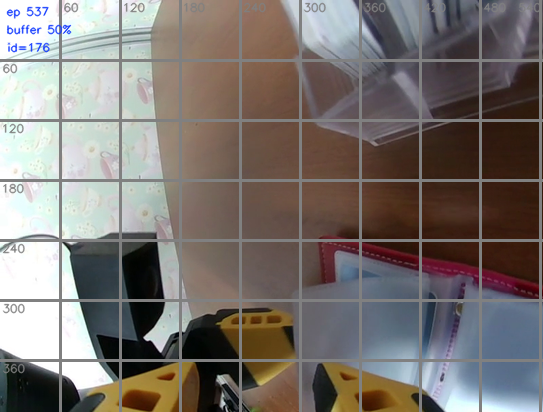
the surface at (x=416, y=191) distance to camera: 10.0 centimetres
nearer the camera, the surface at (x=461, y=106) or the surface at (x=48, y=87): the surface at (x=461, y=106)
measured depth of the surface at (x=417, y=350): 10.1 centimetres
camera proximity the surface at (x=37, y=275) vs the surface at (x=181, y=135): the surface at (x=181, y=135)
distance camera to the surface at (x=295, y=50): 13.6 centimetres
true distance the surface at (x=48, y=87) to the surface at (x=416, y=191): 68.6 centimetres
